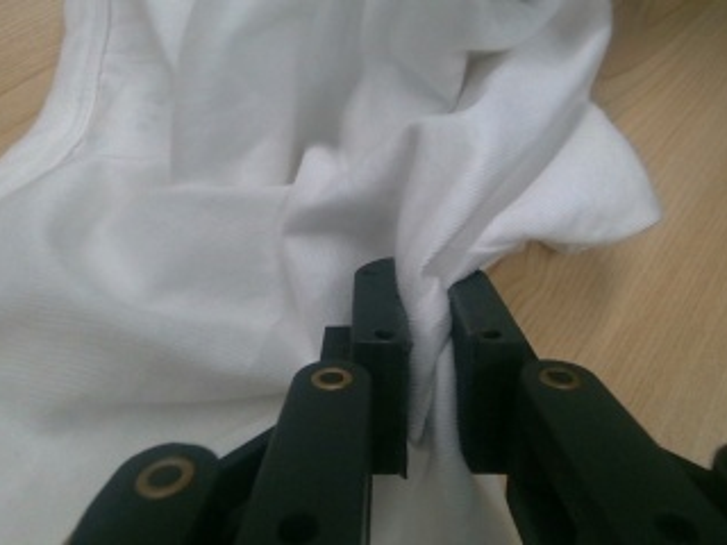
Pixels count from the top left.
Checking the spot at pixel x=321, y=257 against the spot at pixel x=153, y=46, the farther from the camera turns out to be the spot at pixel x=153, y=46.
From where the picture was taken, the cloth at x=166, y=260 is about 10.1cm away.
Compared with the spot at pixel x=14, y=369, the spot at pixel x=132, y=53 is farther from the lens by 5.6cm.
From where the picture was taken, the spot at pixel x=585, y=271 is about 13.0cm away.
From the lens, the spot at pixel x=248, y=434 is about 9.0cm away.
